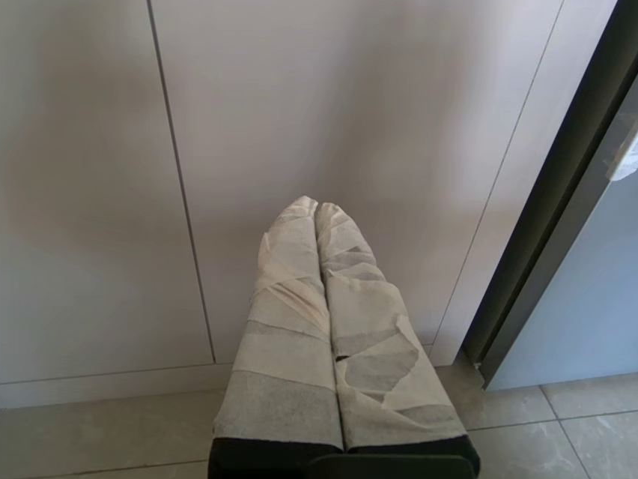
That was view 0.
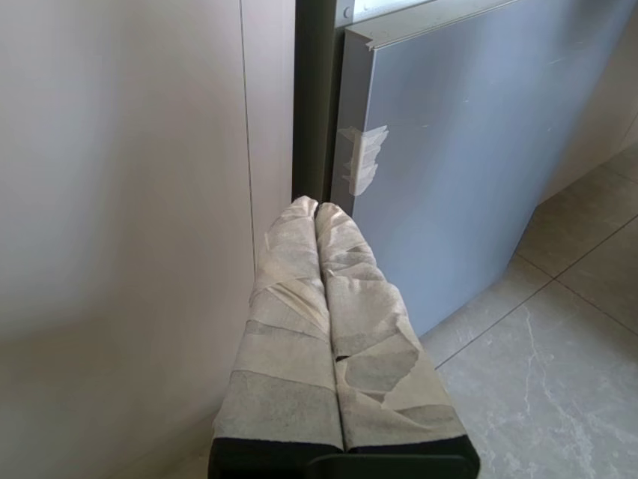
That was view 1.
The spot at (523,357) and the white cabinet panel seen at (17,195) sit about 111.3 centimeters from each other.
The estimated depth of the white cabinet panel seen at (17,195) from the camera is 43.1 centimeters.
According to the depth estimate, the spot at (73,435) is 68.9 centimeters from the camera.
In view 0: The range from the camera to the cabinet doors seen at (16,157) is 58.5 centimeters.
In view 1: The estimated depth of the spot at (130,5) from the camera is 40.3 centimeters.
